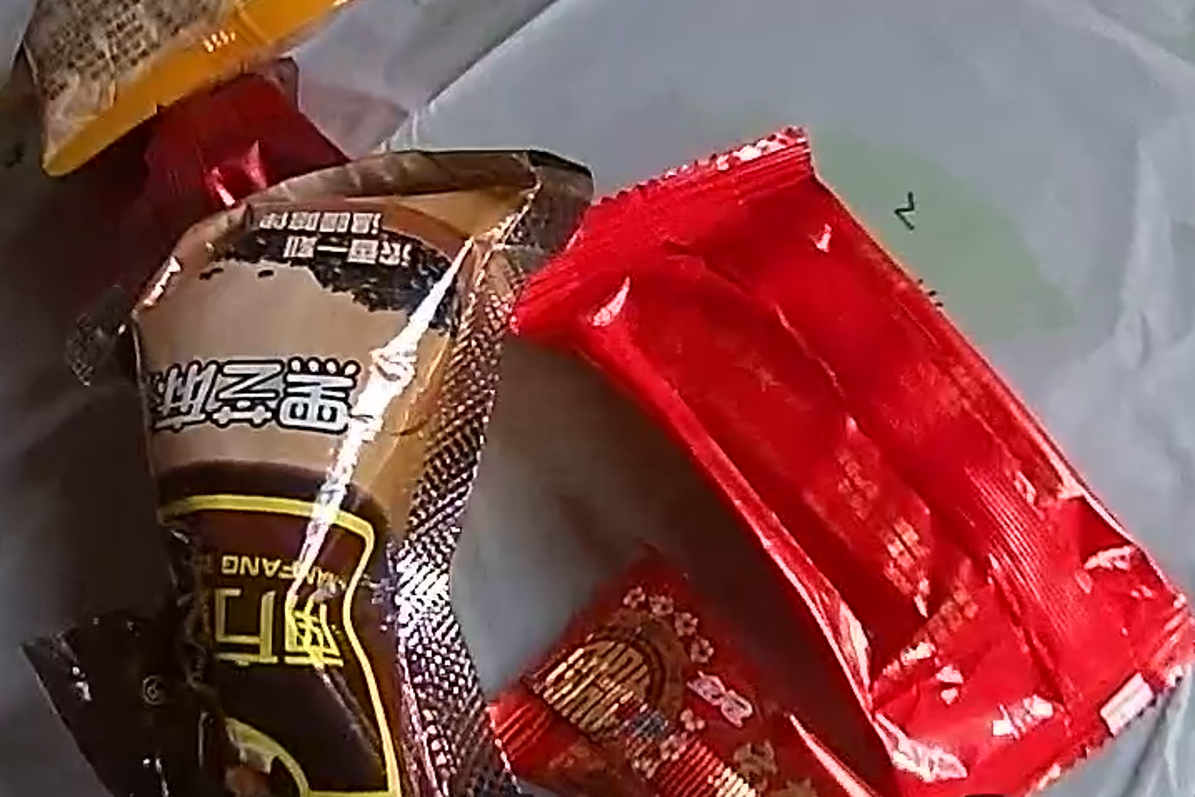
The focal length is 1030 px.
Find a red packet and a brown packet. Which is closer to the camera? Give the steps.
Red packet: pixel (987, 611), depth ≈ 14.4 cm
Brown packet: pixel (292, 731), depth ≈ 10.8 cm
Compare the depths: 10.8 < 14.4
Closer to the camera: brown packet
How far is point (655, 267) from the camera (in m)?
0.154
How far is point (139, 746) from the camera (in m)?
0.112
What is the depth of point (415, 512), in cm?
12.6
